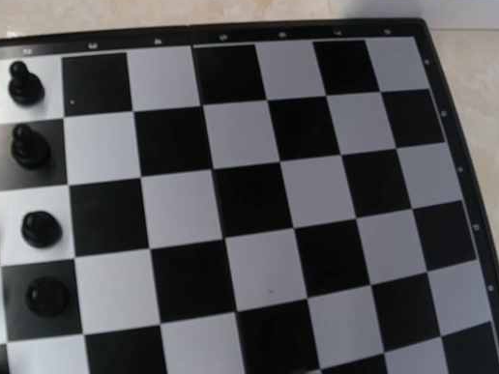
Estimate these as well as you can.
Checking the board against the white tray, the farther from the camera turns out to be the white tray.
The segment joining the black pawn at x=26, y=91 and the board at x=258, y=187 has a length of 11.3 centimetres.
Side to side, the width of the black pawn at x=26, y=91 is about 1.4 centimetres.
